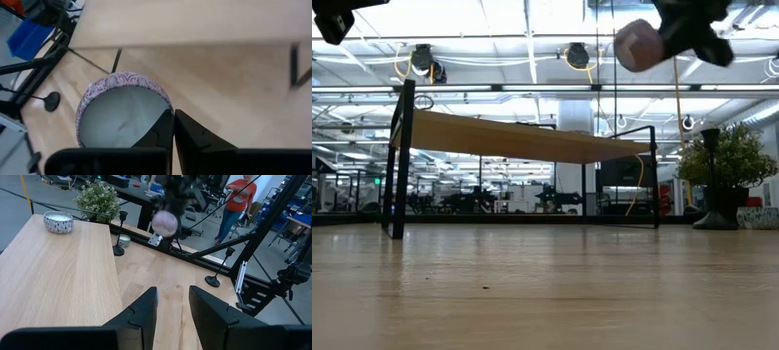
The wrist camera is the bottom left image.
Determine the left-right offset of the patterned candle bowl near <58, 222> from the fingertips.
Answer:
left by 23.6 cm
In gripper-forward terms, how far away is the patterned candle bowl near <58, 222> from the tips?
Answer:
27.0 cm
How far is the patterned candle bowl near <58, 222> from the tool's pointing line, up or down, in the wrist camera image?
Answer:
up by 2.3 cm
